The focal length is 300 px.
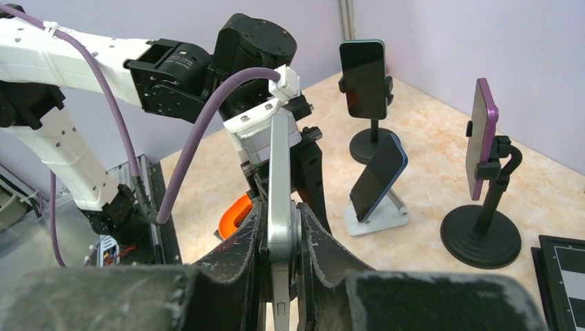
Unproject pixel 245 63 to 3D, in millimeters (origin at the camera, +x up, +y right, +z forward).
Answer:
(95, -43, 270)

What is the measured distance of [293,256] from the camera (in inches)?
3.89

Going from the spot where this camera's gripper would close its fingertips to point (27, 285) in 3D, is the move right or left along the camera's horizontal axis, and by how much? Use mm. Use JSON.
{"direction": "left", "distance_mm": 25}

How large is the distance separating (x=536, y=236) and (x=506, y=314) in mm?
574

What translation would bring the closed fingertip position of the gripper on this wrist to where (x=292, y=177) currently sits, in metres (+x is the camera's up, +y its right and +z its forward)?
(0.011, 0.004, 0.148)

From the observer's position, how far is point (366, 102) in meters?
0.523

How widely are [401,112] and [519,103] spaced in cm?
24.7

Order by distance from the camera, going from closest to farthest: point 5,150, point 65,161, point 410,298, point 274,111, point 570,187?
point 410,298
point 274,111
point 65,161
point 570,187
point 5,150

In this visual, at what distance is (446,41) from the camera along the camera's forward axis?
0.644m

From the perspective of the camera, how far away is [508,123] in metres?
0.602

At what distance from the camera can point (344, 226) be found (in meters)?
0.559

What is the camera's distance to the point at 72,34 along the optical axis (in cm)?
32.2

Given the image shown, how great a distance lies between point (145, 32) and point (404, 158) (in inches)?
26.43

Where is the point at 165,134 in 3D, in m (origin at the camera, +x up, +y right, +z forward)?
(0.099, -0.376, 0.883)

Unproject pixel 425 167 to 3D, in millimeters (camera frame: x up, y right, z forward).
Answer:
(1, 274, 611)

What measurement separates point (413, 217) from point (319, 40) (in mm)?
639

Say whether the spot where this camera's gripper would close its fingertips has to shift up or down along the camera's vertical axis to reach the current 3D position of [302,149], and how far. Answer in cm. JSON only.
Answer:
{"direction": "up", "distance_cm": 3.6}

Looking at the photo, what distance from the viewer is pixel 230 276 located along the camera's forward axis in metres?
0.062

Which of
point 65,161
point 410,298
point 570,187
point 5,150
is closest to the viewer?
point 410,298

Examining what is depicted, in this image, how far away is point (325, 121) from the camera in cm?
79.4

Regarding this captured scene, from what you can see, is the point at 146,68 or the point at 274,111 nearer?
the point at 274,111

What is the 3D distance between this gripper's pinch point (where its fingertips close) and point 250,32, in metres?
0.183

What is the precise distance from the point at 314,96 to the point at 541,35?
0.533 metres

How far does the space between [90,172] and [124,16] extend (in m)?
0.399

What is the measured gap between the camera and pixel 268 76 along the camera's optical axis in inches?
8.19

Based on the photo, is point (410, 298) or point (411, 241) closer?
point (410, 298)
